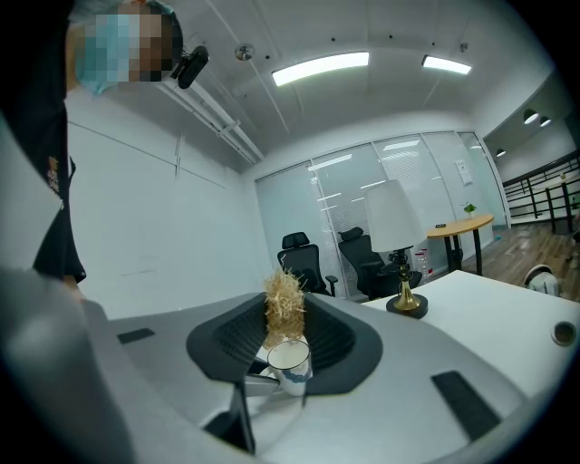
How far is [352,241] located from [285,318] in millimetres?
1724

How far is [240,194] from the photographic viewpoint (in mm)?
2390

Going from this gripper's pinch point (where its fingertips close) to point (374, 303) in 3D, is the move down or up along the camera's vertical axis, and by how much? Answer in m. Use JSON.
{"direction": "down", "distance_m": 0.226}

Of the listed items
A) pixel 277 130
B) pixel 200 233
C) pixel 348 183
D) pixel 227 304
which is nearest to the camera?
pixel 227 304

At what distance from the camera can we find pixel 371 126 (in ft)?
6.274

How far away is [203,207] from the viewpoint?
150.3 cm

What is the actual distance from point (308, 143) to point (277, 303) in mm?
2675

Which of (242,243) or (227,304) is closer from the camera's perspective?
(227,304)

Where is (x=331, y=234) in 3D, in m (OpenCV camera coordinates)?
(0.642, 0.092, 2.038)

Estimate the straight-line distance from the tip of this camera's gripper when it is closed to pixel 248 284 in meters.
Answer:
2.028

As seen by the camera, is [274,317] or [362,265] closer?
[274,317]

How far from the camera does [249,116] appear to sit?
2.185m

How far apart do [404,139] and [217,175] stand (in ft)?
10.611

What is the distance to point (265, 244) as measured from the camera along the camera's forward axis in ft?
7.558

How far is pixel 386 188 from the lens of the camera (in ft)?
0.992

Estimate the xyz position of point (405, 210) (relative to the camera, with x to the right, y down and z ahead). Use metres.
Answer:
(0.287, -0.043, 0.277)

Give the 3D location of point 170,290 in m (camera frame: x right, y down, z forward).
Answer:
(-1.003, 0.528, 0.881)

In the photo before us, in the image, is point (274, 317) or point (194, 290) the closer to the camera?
point (274, 317)

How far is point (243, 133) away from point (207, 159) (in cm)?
66.4

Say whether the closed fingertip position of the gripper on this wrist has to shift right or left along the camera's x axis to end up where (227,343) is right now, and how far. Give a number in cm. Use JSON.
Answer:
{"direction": "left", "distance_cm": 2.7}

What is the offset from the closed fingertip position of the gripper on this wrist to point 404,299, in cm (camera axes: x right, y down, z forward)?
(34.6, 15.7, 19.7)

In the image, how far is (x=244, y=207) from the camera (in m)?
2.377

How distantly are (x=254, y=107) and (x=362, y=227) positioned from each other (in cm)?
287.1

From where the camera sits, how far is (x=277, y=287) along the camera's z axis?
96mm

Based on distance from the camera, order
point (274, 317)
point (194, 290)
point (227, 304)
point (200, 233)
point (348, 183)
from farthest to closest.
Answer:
point (348, 183)
point (200, 233)
point (194, 290)
point (274, 317)
point (227, 304)

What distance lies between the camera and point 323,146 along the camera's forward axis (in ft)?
7.034

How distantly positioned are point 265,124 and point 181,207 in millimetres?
2421
